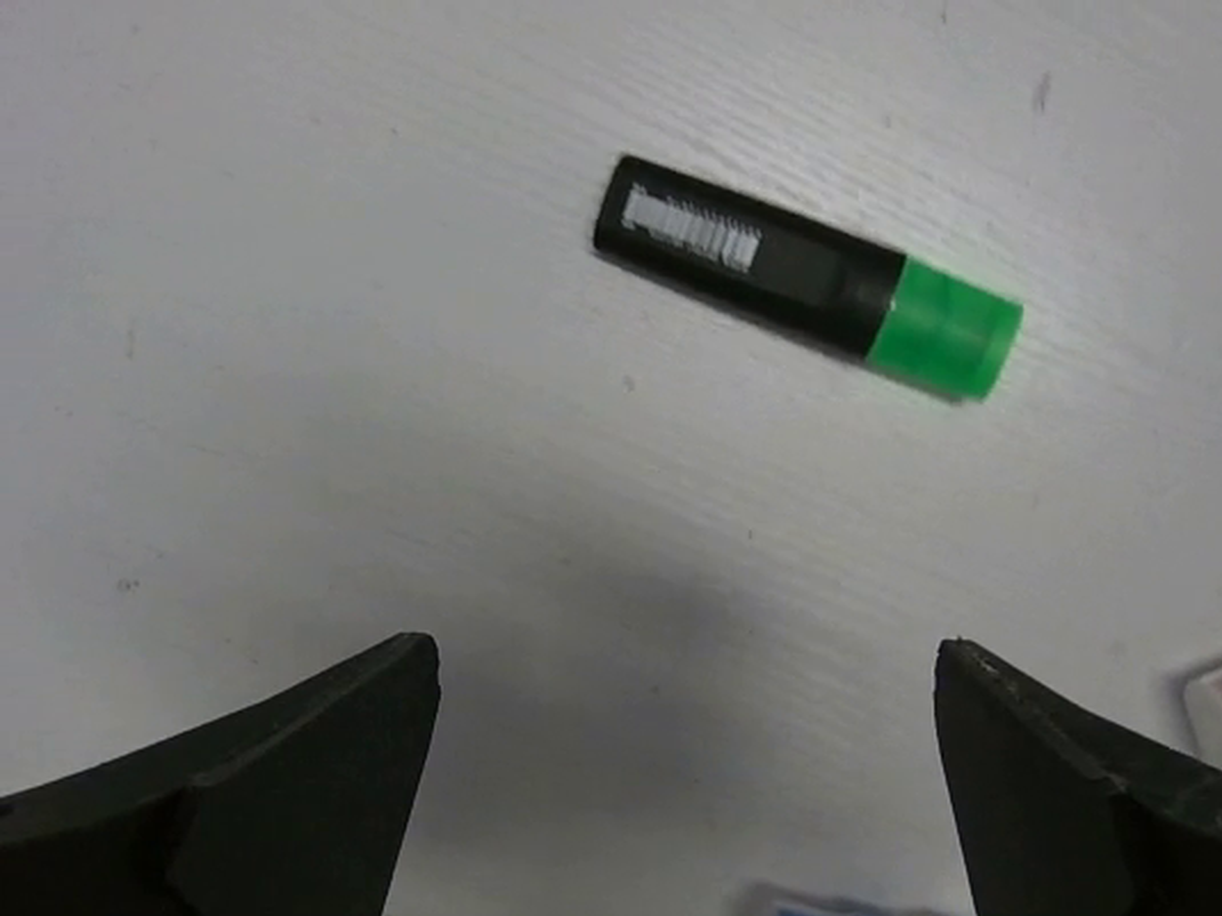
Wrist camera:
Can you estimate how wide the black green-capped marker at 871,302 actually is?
0.025 meters

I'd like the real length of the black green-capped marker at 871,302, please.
0.103 meters

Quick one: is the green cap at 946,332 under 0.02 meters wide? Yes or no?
no

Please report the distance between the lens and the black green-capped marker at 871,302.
0.214 meters

